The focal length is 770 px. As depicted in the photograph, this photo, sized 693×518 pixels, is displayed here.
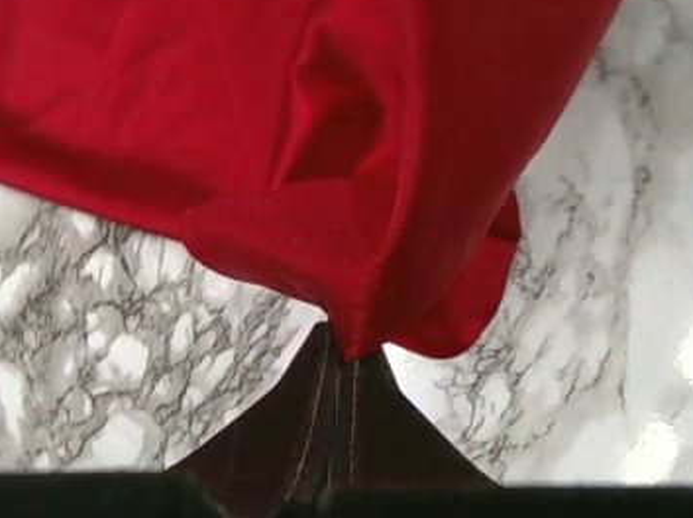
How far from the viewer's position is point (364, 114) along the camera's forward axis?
30.6cm

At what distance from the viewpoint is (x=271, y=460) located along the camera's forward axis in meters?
0.08

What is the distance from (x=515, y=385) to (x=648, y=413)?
56mm

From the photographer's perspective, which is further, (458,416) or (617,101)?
(458,416)

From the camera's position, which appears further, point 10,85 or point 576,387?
point 10,85

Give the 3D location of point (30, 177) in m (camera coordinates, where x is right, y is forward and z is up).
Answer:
(-0.144, 0.357, 0.037)

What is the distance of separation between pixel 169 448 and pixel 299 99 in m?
0.18

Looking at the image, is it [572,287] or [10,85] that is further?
[10,85]

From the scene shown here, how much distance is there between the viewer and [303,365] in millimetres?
119

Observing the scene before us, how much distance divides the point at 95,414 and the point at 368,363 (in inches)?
11.84

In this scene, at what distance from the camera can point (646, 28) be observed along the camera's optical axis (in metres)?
0.29

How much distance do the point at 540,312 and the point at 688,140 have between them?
90 millimetres

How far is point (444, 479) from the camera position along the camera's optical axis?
0.08 meters

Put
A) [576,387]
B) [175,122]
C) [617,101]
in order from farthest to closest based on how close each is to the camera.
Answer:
[175,122], [576,387], [617,101]

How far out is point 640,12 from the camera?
11.35 inches

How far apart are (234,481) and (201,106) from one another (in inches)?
11.06

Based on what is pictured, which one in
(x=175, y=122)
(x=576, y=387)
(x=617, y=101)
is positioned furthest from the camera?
(x=175, y=122)

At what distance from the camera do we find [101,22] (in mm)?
345

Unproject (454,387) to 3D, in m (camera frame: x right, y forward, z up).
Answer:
(0.047, 0.334, -0.056)

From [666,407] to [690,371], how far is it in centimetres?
1.8

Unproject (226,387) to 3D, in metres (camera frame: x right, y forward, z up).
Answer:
(-0.056, 0.363, -0.060)

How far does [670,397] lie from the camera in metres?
0.31

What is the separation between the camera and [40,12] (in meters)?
0.35
